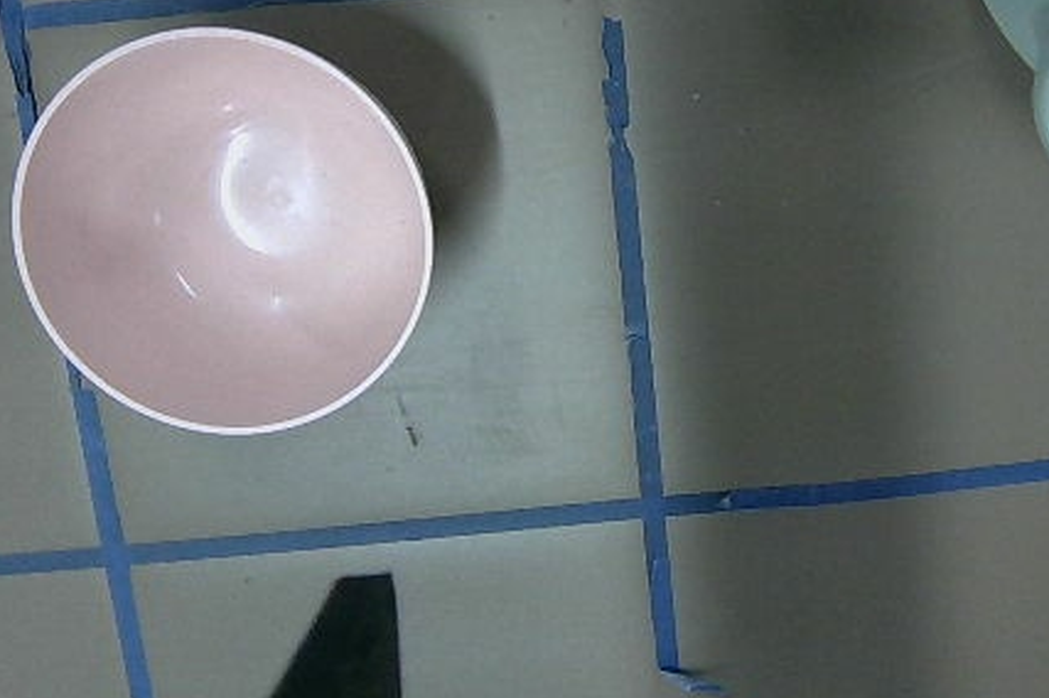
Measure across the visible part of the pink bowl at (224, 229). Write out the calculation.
Actual size: about 14.7 cm
Opposite edges: (32, 135), (412, 326)
Apparent size = sqrt((412 - 32)^2 + (326 - 135)^2) = 425 px
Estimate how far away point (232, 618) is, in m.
0.511
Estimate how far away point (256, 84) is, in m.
0.446
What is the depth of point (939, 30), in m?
0.464
